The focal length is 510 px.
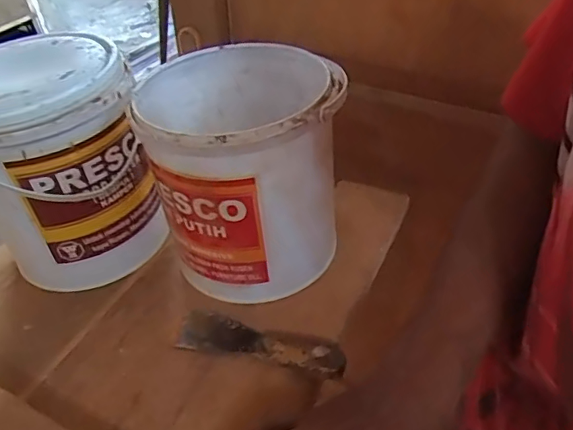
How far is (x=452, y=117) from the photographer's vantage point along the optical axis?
707mm

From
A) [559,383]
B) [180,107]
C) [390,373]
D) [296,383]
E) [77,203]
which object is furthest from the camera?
[180,107]

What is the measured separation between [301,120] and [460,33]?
34.6cm

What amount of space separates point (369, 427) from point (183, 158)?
231 mm

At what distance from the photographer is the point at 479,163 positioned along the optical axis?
2.282 feet

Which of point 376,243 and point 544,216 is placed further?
point 376,243

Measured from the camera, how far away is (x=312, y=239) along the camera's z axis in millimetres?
484

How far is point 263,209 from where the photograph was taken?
16.94 inches

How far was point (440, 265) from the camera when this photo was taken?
0.386m

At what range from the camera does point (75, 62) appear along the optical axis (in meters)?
0.467

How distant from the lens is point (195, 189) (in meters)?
0.414

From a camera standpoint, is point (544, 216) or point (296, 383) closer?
point (544, 216)

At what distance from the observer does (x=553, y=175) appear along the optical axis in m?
0.360

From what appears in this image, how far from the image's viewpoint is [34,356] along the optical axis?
18.60 inches

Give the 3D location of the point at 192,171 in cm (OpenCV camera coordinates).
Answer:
(-7.4, -3.4, 40.0)

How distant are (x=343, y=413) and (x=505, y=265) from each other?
157 mm

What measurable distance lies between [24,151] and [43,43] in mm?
147

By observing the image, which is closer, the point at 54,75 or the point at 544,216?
the point at 544,216

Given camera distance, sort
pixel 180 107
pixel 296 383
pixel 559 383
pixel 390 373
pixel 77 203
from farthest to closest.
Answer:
pixel 180 107, pixel 77 203, pixel 296 383, pixel 390 373, pixel 559 383

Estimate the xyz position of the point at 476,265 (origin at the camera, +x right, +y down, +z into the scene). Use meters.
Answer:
(0.138, 0.036, 0.370)

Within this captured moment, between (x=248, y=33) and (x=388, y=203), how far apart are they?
16.87 inches

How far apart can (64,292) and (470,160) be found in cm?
53.5

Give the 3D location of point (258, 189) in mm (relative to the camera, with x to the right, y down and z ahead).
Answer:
(-23, -21, 413)
